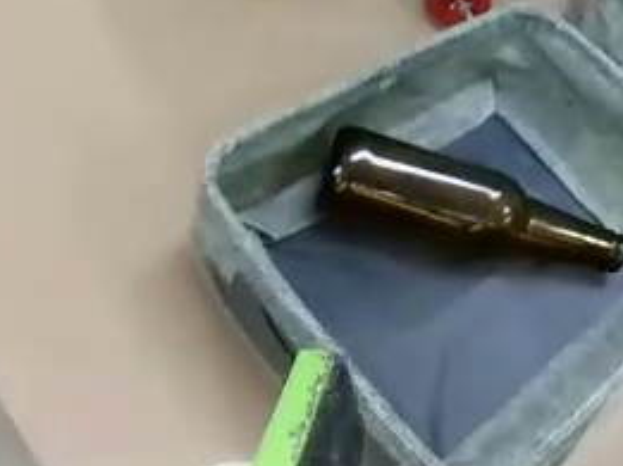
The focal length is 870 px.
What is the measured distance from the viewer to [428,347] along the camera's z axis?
0.490 meters

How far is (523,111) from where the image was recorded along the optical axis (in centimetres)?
58.1

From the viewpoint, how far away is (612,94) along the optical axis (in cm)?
53.5

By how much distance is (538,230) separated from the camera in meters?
0.505

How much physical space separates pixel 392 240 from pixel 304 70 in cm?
14.6

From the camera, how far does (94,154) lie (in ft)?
1.728

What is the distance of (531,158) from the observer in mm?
572

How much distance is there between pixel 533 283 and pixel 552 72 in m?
0.147

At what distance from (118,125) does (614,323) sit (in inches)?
13.14

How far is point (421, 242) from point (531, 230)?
0.067 meters

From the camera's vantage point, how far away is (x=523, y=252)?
0.532 metres

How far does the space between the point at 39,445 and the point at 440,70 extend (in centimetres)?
32.9

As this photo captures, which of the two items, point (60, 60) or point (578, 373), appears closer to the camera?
point (578, 373)

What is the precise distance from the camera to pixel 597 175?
1.837ft

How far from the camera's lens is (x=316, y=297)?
49.4 cm

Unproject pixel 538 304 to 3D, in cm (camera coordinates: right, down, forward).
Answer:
(13.6, 4.5, 51.4)

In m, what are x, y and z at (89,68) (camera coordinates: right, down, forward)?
(-0.149, -0.106, 0.558)

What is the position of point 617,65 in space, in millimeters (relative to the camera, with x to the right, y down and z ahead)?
(197, -106, 528)

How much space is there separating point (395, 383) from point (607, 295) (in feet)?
0.504
